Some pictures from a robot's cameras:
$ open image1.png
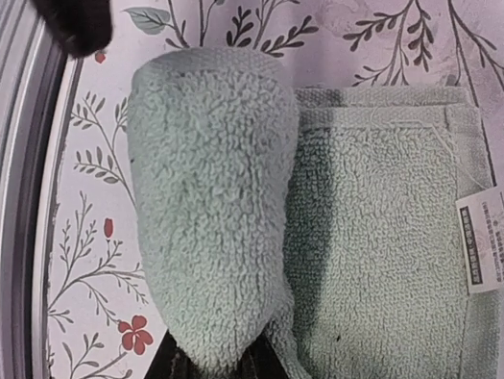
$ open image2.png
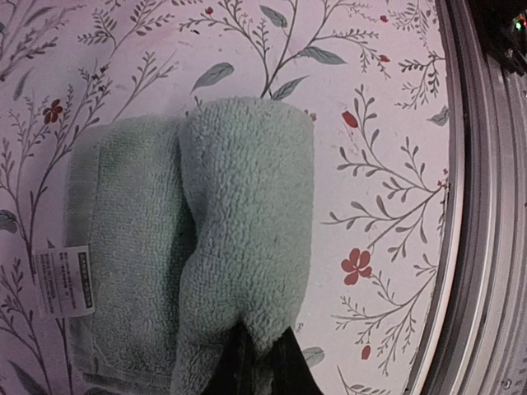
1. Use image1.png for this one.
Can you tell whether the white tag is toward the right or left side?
right
